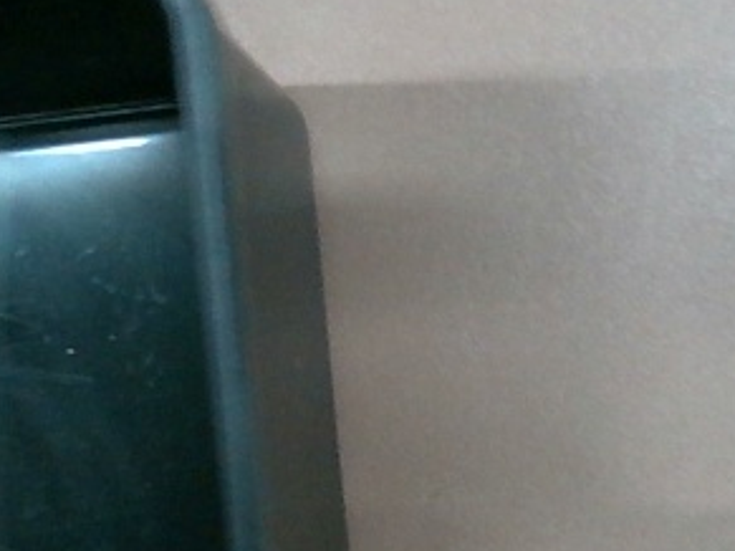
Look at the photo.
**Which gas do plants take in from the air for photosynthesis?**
Carbon dioxide

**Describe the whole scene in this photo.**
A dark, glossy container that looks like a plastic bin or tray fills the left side, with part of it cut off by the frame. The rest of the view is a plain beige-pink surface with a soft shadow across it. The picture is a little blurry.

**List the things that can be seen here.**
A dark bin or tray and a plain beige-pink surface are in view.

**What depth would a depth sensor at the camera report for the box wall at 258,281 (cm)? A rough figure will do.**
about 14 centimeters

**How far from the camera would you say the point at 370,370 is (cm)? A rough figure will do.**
about 21 centimeters

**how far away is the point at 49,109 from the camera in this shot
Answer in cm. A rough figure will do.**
about 21 centimeters

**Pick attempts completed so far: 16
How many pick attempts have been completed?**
16 pick attempts have been completed.

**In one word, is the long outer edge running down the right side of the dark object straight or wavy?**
Straight

